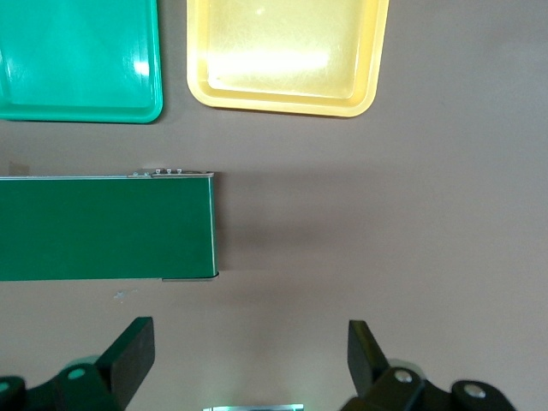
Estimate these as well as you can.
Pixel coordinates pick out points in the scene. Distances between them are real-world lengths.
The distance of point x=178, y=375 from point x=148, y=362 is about 21.7 inches.
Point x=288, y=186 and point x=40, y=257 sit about 14.8 inches from each other.
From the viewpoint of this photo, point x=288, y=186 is 20.8 inches away.
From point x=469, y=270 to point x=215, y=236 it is 17.6 inches.
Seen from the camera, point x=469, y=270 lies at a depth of 22.9 inches.
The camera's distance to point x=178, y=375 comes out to 24.4 inches.
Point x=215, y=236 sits 19.0 inches from the camera.
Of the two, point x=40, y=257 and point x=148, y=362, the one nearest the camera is point x=148, y=362.
